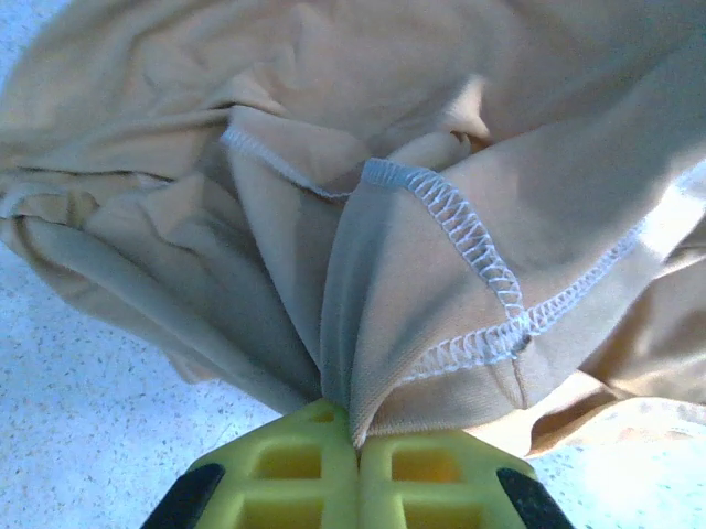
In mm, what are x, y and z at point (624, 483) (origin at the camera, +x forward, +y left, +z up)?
(242, -155, -125)

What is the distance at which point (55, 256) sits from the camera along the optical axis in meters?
0.265

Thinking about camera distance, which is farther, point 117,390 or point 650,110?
point 117,390

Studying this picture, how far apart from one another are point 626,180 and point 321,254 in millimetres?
148

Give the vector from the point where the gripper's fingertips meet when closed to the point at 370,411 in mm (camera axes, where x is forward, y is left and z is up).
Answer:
(-19, -2, 9)

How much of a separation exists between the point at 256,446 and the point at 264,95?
0.748 feet

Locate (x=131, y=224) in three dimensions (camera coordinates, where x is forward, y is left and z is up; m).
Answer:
(0.267, 0.138, 0.025)

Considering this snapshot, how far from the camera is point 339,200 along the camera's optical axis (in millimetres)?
238

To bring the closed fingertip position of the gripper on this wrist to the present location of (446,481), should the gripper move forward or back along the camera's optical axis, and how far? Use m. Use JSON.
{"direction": "back", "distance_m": 0.023}

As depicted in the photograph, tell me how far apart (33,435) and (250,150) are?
0.280 metres

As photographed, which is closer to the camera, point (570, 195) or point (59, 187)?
point (570, 195)

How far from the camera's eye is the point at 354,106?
24.9cm

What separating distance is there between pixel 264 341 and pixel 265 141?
0.377 feet

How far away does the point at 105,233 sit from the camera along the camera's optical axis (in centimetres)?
26.9

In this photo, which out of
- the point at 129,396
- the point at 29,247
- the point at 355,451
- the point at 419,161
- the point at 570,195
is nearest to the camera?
the point at 355,451

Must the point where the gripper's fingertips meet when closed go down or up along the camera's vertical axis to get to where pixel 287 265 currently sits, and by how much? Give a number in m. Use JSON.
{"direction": "up", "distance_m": 0.034}

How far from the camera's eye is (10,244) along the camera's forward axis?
27.8 centimetres

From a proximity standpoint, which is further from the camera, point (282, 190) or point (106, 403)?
point (106, 403)

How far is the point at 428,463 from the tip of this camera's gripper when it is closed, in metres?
0.025

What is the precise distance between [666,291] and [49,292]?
0.394 meters

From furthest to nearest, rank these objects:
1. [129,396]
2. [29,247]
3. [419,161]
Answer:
[129,396] → [29,247] → [419,161]

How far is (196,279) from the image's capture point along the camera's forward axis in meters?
0.261

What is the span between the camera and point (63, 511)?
32.3cm

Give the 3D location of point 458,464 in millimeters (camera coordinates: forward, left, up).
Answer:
(65, -16, -31)

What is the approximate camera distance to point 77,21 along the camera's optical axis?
0.264 metres

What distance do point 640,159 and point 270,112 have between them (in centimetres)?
19.2

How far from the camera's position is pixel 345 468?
63mm
